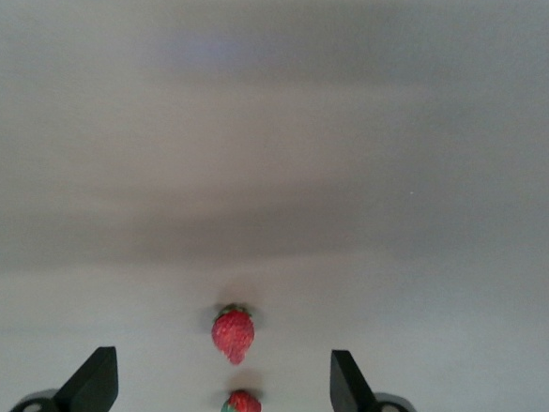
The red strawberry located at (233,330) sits nine centimetres from the gripper's fingertips.
